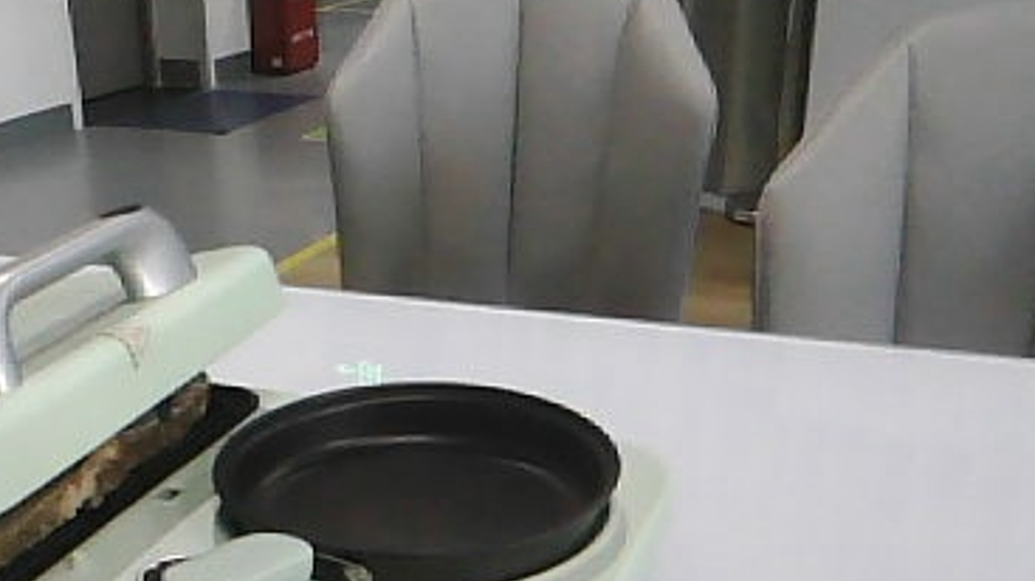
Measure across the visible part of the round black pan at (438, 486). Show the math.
True size ≈ 15.5 cm
Opposite edges: (218, 487), (610, 487)
Size in the image = 610 - 218 = 392 px
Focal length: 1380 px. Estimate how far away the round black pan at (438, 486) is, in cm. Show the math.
Distance = focal length · true size / size in the image = 1380 · 15.5 / 392 = 54.6 cm
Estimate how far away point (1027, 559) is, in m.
0.632
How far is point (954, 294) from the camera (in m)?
1.280
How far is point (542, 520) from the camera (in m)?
0.552
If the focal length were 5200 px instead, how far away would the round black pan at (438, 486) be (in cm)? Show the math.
Distance = focal length · true size / size in the image = 5200 · 15.5 / 392 = 205.6 cm
